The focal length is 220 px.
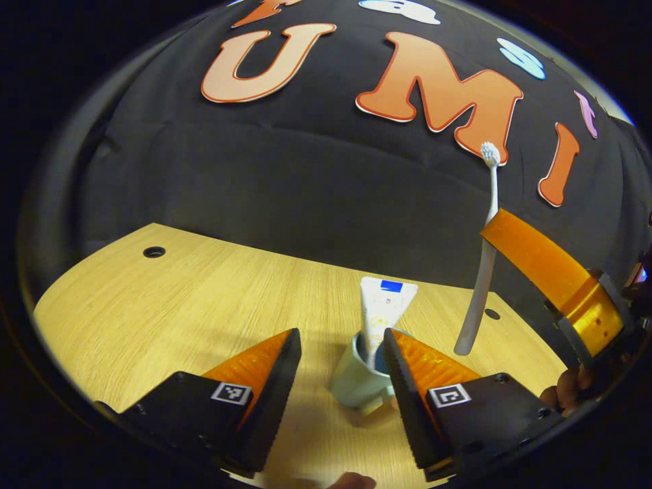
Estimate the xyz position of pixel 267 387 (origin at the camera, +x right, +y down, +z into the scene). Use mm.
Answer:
(-28, 73, 76)

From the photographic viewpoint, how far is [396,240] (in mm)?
585

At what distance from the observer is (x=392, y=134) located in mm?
462

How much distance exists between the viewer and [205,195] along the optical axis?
56.4 cm

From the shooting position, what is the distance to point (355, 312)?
432 mm

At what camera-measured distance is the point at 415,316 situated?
1.466 feet

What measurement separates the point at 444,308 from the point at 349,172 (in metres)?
0.480

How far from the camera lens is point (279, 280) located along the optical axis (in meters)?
0.478

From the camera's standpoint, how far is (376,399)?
187mm

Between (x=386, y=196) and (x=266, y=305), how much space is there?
0.413 m

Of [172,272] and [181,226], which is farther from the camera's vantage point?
[181,226]

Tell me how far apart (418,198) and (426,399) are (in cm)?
55.8

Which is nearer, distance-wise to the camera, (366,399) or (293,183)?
(366,399)

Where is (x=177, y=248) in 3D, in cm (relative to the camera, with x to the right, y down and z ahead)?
(-39.8, 1.0, 48.3)

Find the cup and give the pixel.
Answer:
(360,380)

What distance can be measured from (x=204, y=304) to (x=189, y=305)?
0.099ft

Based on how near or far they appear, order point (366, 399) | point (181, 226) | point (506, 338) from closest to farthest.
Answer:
point (366, 399), point (506, 338), point (181, 226)

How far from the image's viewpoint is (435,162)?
488 millimetres
